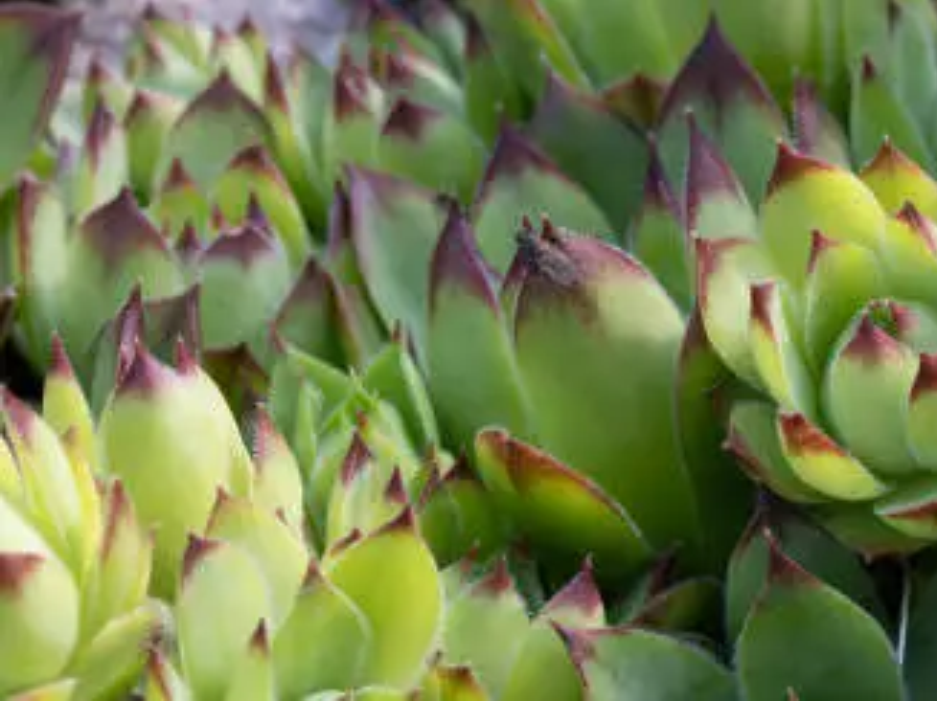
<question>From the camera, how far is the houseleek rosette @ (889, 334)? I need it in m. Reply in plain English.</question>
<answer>Its depth is about 0.224 m.</answer>
